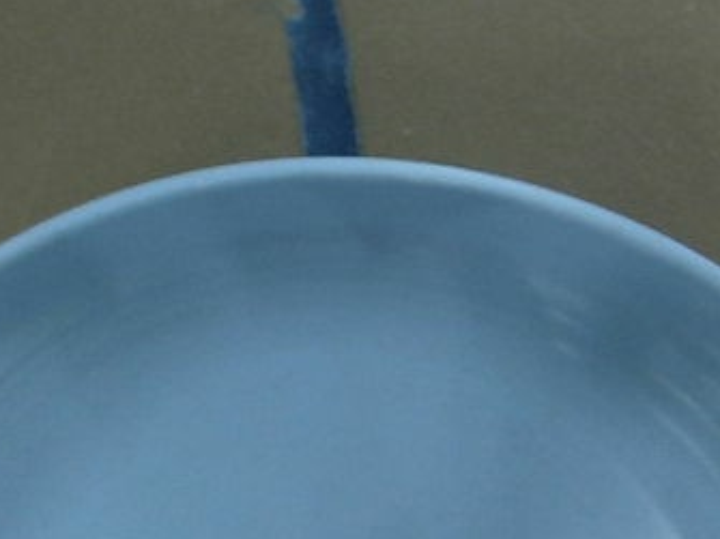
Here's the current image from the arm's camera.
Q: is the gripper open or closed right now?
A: can't tell, since no gripper fingers are visible in the photo.
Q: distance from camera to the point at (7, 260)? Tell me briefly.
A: It's 0.144 m away.
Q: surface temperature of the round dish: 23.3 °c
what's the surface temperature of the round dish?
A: the round dish's surface temperature is 23.3 °c.
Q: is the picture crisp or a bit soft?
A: a bit soft and blurry
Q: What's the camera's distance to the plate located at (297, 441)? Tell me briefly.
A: It's roughly 0.166 m from the lens.
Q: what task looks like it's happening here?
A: not clear from this view
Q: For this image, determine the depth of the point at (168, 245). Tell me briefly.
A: 0.150 m or so.
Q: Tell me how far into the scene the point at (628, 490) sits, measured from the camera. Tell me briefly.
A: It's 0.164 m away.
